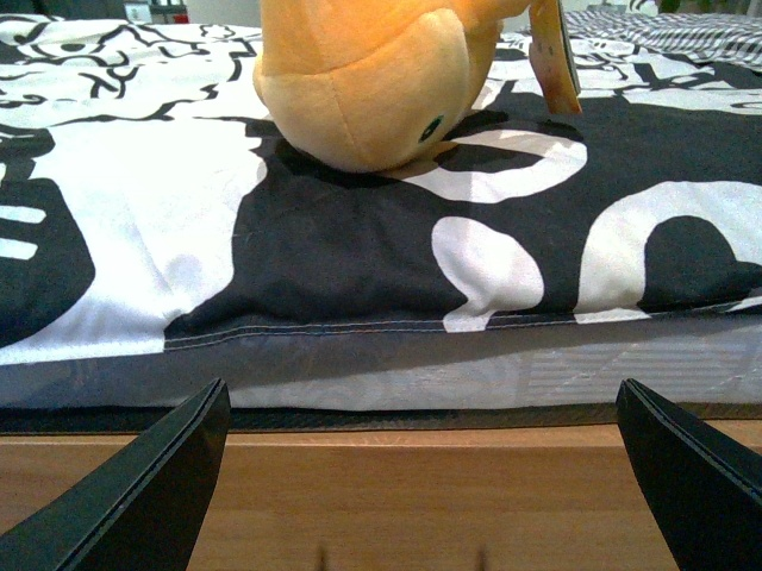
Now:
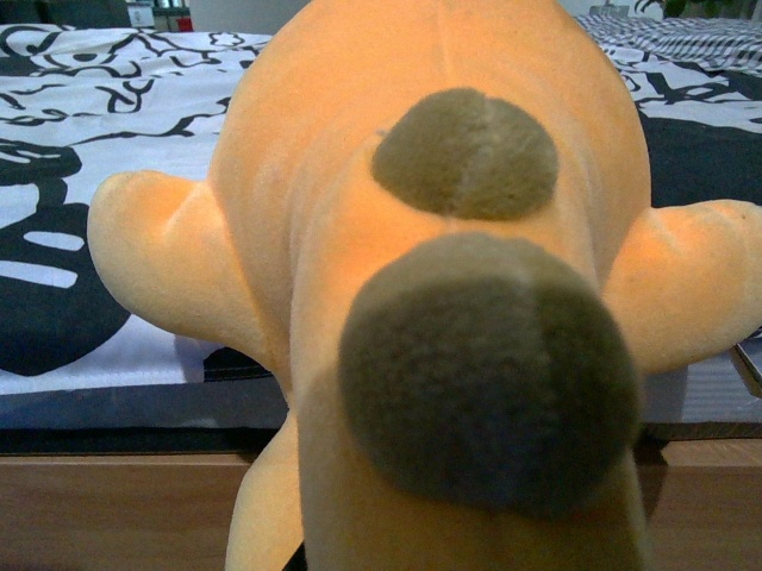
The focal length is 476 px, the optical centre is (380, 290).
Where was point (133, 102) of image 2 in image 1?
[117, 89]
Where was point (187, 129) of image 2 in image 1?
[168, 113]
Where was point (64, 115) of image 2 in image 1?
[44, 100]
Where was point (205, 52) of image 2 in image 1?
[194, 44]
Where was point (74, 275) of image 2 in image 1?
[34, 246]
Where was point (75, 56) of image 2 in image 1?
[63, 46]
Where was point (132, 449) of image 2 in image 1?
[100, 428]
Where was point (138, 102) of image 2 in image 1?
[122, 89]
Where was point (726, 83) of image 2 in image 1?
[713, 73]
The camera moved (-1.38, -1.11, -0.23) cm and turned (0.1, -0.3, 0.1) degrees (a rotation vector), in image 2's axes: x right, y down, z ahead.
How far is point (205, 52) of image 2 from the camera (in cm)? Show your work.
In image 1: (194, 44)
Lens distortion: small
Corrected for the turn = (194, 44) rotated by (-0.1, 0.3, -0.1) degrees = (197, 46)
Parallax in x = 197 - 205 = -8 px, too small to triangulate
Estimated depth ~ 79.9 cm
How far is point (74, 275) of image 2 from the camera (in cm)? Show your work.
In image 1: (34, 246)
Lens distortion: small
Corrected for the turn = (34, 246) rotated by (-0.1, 0.3, -0.1) degrees = (38, 248)
Parallax in x = 38 - 74 = -36 px
Pixels from centre = 38 - 380 = -342 px
Depth = (focal length * move right - pixels from centre * move ahead) / parallax = (476 * (-1.38) - (-342) * (-0.23)) / (-36) = (-656.88 - 78.66) / (-36) = -735.54 / (-36) = 20.4 cm
